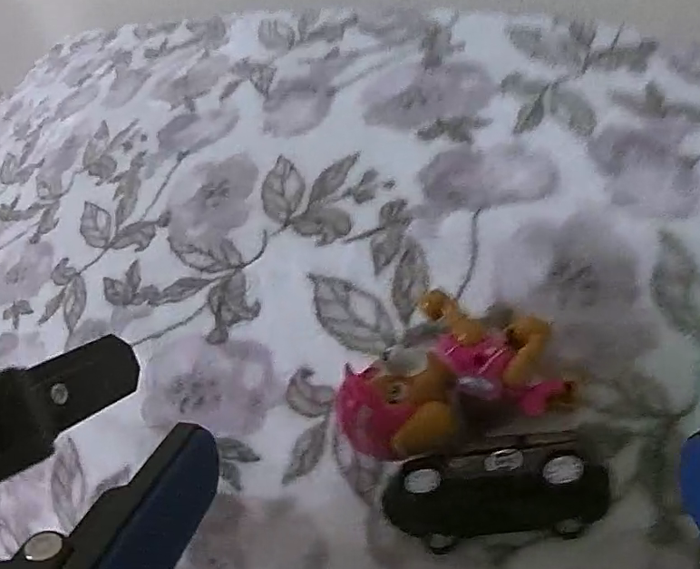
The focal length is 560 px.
Work out how far the spot at x=475, y=273 is from the camera's viewpoint. In millimeters, please.
Answer:
229 millimeters
camera to the spot at x=139, y=551 distance pls
In millimeters, please.
Answer:
79 millimeters
Depth to the spot at x=214, y=513, please. In millimeters, please.
Answer:
212 millimeters
At what distance from the camera does the spot at x=153, y=484 appear? In millimeters, please.
Answer:
89 millimeters
How far back from the lens is the spot at x=278, y=385? In millimeters, please.
Answer:
234 millimeters
